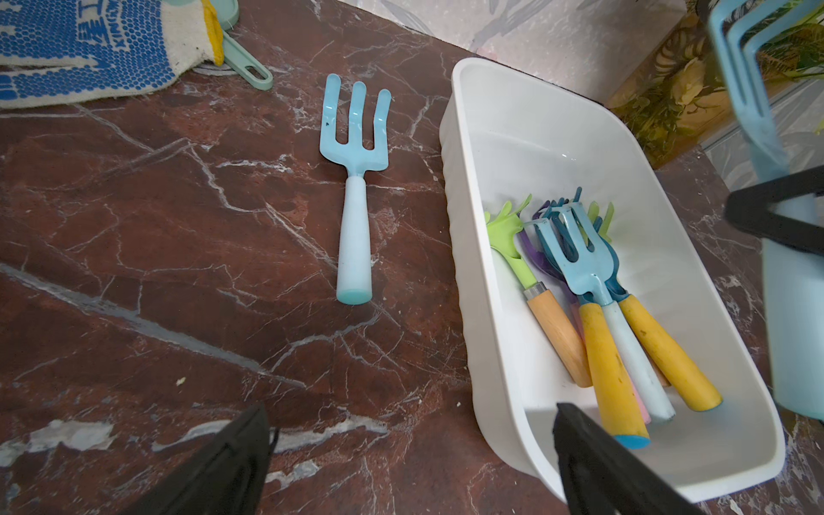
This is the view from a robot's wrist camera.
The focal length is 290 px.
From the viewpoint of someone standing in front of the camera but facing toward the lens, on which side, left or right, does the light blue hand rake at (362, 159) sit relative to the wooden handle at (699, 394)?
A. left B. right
B.
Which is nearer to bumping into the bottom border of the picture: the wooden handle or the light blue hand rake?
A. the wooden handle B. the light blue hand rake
A.
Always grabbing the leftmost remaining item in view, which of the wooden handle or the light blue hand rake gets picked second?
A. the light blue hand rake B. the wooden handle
B.
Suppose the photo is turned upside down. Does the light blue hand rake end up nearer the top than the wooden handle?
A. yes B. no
B.
